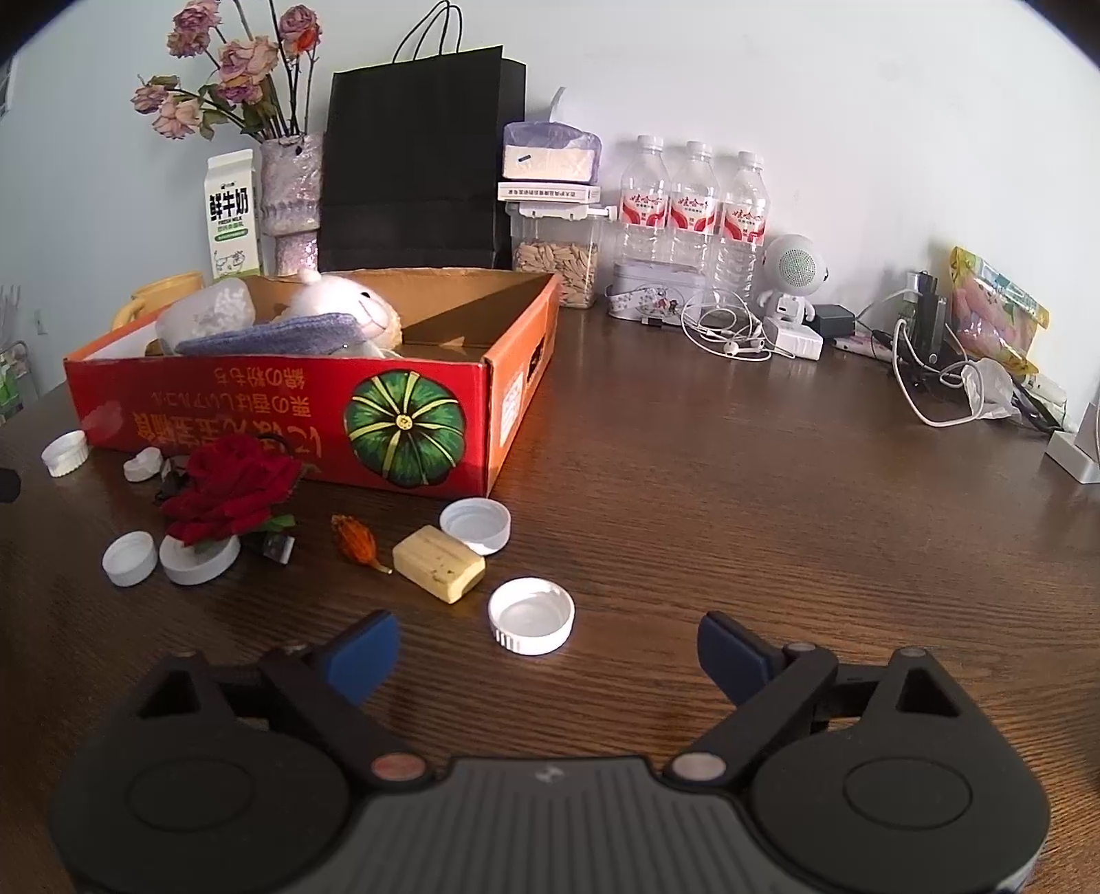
<question>If you kept only the pixel columns with index above width / 2, would the plush toy still be visible?</question>
<answer>no</answer>
<question>Relative to the plush toy, is steering to the right a move toward or away from it?</question>
<answer>away from</answer>
